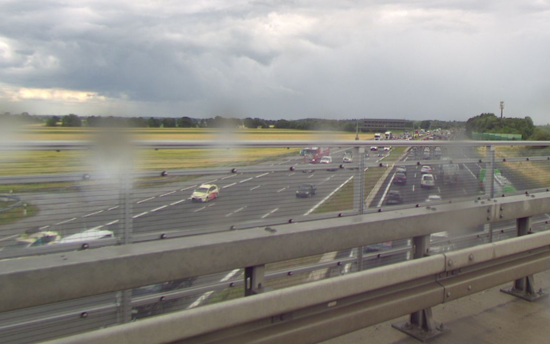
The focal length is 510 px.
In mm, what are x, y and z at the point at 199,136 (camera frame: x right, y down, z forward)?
(-508, -238, 3613)

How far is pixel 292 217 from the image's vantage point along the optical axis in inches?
1973

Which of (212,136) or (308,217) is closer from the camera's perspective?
(212,136)

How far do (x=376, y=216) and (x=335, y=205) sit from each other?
186 inches

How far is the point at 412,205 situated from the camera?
55.8 metres

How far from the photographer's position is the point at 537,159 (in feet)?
19.6

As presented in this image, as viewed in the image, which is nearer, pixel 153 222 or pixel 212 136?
pixel 212 136

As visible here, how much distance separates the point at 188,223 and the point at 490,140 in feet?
144

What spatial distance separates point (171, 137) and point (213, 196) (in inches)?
2267

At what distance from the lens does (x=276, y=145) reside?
400cm

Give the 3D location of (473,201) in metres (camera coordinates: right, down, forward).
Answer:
(2.17, 0.31, 5.37)

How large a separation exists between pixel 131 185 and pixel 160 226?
43487 millimetres

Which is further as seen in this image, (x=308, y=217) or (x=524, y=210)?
(x=524, y=210)

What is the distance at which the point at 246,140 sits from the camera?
380 centimetres

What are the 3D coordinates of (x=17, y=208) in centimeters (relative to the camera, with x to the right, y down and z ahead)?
(-2463, 323, 5403)

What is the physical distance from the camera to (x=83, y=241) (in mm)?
32601

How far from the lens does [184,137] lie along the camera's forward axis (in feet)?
11.9

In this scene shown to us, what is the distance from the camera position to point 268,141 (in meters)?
3.89

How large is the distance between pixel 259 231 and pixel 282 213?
12.9m

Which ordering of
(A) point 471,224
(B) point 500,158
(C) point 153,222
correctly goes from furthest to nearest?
(C) point 153,222
(A) point 471,224
(B) point 500,158

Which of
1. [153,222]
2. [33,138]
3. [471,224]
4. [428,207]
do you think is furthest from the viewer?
[428,207]

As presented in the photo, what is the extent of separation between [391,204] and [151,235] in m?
25.5

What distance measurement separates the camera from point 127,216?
49457 millimetres
